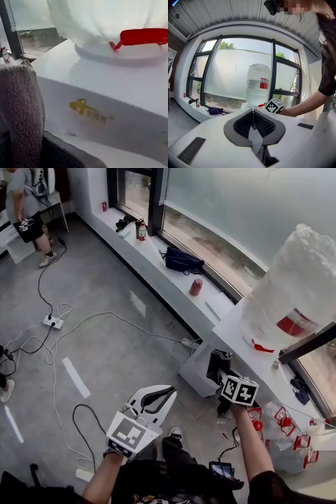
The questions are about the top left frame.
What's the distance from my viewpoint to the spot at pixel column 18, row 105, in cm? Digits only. 7.9
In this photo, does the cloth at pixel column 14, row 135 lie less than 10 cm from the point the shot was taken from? yes
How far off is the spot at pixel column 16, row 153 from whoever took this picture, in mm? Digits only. 80
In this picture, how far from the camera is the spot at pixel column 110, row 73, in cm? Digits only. 18.6
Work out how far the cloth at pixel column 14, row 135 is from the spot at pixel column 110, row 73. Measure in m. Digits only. 0.148
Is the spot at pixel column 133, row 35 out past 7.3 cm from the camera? yes
